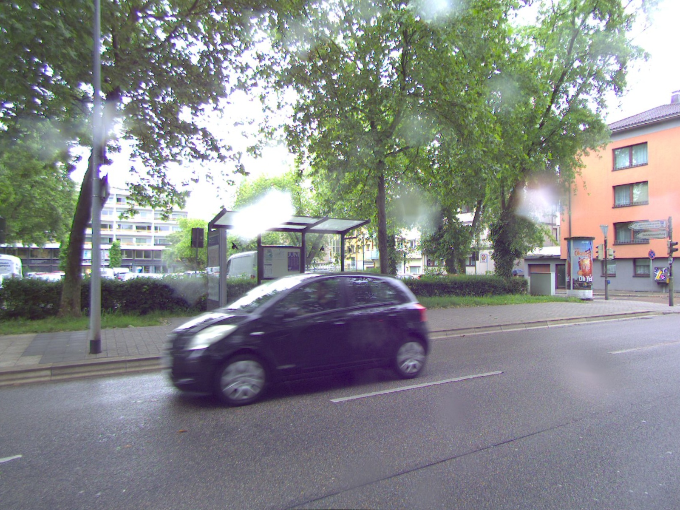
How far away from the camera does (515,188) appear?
2158cm

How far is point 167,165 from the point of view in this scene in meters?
17.0

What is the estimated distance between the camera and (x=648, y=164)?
100 feet

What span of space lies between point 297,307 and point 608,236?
34.9 metres

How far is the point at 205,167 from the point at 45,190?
144 ft

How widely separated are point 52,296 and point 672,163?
120 feet

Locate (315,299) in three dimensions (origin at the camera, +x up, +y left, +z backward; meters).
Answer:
(-0.58, 0.33, -5.73)

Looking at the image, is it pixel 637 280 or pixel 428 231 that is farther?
pixel 637 280

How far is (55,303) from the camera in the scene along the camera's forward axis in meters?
11.3

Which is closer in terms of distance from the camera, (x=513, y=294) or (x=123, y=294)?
(x=123, y=294)

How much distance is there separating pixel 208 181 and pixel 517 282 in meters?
16.3

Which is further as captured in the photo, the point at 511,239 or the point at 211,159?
the point at 511,239

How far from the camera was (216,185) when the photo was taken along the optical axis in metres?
14.1

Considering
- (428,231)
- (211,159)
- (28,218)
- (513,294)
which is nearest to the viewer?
(211,159)

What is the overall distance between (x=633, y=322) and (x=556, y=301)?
4515 mm

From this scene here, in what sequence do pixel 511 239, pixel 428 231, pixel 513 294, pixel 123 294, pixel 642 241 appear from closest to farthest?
pixel 123 294 < pixel 513 294 < pixel 511 239 < pixel 428 231 < pixel 642 241

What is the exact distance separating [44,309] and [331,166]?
8.88m

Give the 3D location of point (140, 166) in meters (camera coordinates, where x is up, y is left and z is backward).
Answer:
(3.06, 7.23, -15.18)

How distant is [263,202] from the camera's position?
136ft

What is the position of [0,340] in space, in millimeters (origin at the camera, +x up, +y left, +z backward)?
(-1510, 6261, -7694)

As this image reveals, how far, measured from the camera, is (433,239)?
2640cm

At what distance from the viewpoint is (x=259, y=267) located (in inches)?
506

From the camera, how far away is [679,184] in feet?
95.1
